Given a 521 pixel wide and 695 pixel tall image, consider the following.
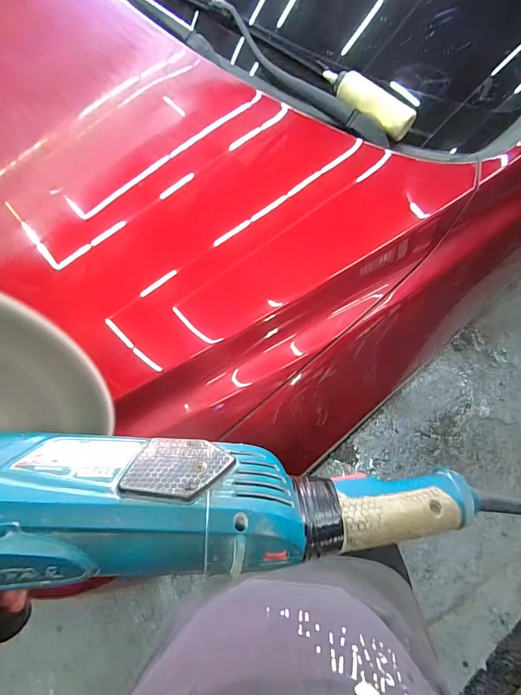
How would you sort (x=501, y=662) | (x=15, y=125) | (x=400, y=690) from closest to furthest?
(x=400, y=690) → (x=501, y=662) → (x=15, y=125)

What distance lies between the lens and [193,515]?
21.3 cm

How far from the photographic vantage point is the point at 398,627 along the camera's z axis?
0.452 m

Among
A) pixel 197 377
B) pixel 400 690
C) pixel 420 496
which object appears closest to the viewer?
pixel 420 496

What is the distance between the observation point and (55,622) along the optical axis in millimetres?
1219

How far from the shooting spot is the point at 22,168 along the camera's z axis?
181.9 centimetres

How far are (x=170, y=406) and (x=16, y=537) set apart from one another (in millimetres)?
391

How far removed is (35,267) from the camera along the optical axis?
209.5cm

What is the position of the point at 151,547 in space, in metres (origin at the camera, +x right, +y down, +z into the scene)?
(-0.062, 0.114, 0.210)

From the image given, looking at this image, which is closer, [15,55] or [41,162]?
[15,55]

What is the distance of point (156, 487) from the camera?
214 millimetres

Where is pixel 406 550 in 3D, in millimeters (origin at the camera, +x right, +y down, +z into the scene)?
(489, 681, 1240)

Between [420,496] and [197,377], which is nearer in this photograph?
[420,496]

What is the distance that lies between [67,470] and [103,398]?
0.319 ft

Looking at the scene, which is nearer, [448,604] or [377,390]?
[377,390]

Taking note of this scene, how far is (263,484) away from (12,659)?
4.959 ft

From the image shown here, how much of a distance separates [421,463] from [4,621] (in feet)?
4.481

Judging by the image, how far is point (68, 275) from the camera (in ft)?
7.303

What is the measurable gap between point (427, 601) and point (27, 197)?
2484mm

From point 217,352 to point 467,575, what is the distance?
121.8 cm

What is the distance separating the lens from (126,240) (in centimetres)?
222.9

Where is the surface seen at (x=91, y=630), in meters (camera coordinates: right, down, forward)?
(-0.552, 0.927, 1.210)

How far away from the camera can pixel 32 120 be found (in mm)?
1747
